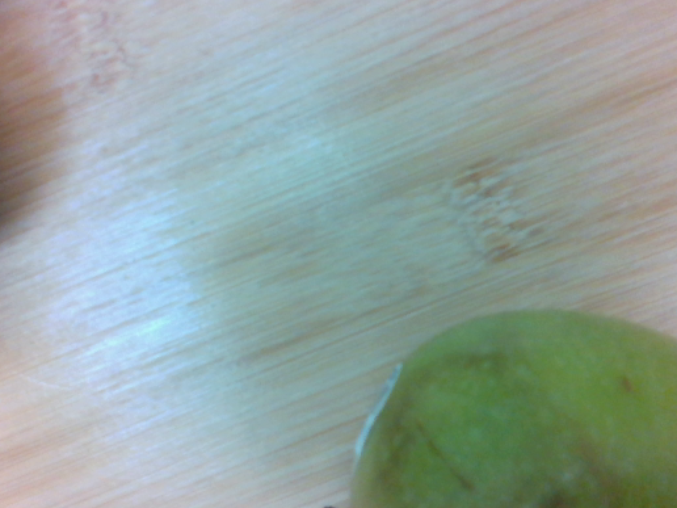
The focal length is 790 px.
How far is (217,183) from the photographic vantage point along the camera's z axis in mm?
116

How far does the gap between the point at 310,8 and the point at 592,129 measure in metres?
0.043

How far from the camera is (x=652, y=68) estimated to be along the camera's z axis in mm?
110

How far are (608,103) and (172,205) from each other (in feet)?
0.209

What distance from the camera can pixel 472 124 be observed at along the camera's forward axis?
11.3 centimetres

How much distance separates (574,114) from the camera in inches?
4.41

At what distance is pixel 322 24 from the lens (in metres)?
0.110

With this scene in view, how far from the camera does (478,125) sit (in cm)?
11.3

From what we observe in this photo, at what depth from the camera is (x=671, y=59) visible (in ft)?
0.361

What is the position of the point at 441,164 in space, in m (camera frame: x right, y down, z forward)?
(0.015, -0.013, 0.114)

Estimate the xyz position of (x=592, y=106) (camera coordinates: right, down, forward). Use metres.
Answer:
(0.036, -0.021, 0.112)

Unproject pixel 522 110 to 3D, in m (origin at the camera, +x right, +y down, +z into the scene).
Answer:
(0.026, -0.020, 0.112)

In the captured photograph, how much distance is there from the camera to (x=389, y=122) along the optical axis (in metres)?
0.113

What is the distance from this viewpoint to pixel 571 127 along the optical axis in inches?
4.43
